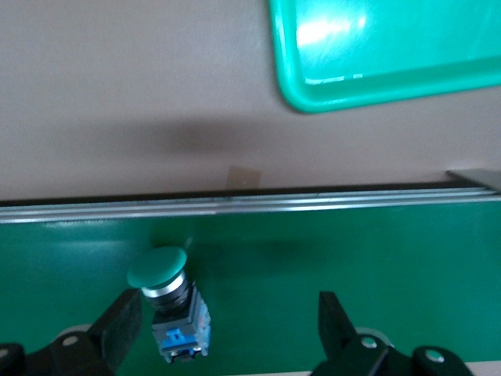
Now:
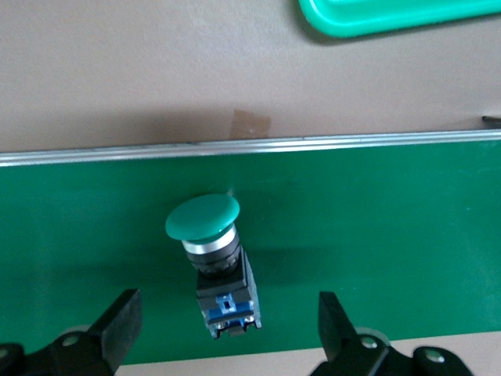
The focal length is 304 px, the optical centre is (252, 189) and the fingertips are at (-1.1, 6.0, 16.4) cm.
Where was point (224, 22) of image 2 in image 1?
[219, 97]
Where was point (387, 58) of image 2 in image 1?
[359, 125]
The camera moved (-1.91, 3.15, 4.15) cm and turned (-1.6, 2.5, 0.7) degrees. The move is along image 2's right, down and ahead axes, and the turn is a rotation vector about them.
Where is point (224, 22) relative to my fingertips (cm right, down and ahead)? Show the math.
In image 1: (219, 97)
Lens distortion: small
Corrected for the turn = (219, 97) rotated by (1.6, -2.5, -0.7) degrees = (204, 88)
Disparity in y = 88 − 22 = 66 px
Pixels from centre = 88 − 189 = -101 px
Depth = (focal length × move down − pixels from centre × move ahead) ÷ disparity = (304 × 3.15 − (-101) × 4.15) ÷ 66 = (957.6 − (-419.15)) ÷ 66 = 1376.75 ÷ 66 = 20.9 cm
Right of the camera = (x − centre x) × depth ÷ focal length = (224 − 252) × 20.9 ÷ 304 = -1.9 cm
Down from the camera = (y − centre y) × depth ÷ focal length = (22 − 189) × 20.9 ÷ 304 = -11.5 cm
Offset = (right, down, depth) − fingertips = (-1.9, -11.5, 20.9) − (-1.1, 6.0, 16.4) = (-0.8, -17.5, 4.5) cm
Between the fingers? no
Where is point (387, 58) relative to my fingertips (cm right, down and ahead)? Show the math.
In image 1: (359, 125)
Lens distortion: small
Corrected for the turn = (359, 125) rotated by (1.6, -2.5, -0.7) degrees = (344, 116)
Disparity in y = 116 − 58 = 58 px
Pixels from centre = 116 − 189 = -73 px
Depth = (focal length × move down − pixels from centre × move ahead) ÷ disparity = (304 × 3.15 − (-73) × 4.15) ÷ 58 = (957.6 − (-302.95)) ÷ 58 = 1260.55 ÷ 58 = 21.7 cm
Right of the camera ≈ 9.8 cm
Down from the camera ≈ -9.4 cm
Offset = (right, down, depth) − fingertips = (9.8, -9.4, 21.7) − (-1.1, 6.0, 16.4) = (10.9, -15.4, 5.3) cm
Between the fingers? no
